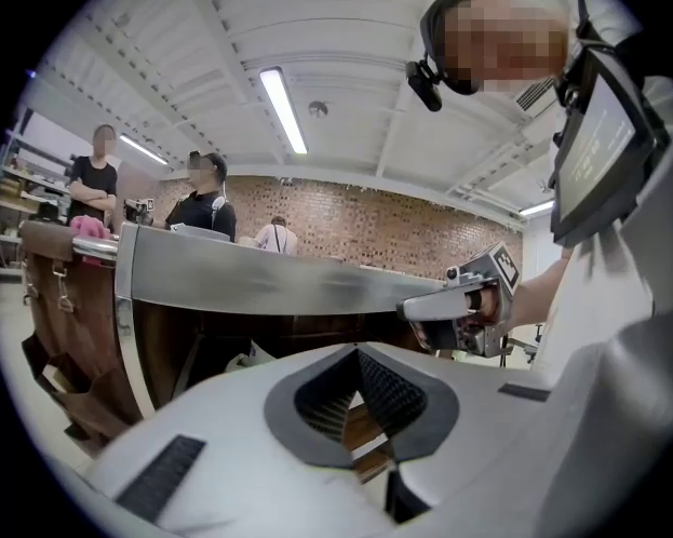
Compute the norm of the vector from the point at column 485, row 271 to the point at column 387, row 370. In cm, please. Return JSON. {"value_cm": 19.9}
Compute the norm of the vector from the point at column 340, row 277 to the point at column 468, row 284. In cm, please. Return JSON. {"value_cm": 17.1}
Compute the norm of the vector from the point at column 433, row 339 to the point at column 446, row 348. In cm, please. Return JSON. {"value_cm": 2.6}
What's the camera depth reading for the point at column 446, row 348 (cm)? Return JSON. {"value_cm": 19.2}
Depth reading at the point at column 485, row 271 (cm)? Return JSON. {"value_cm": 16.7}
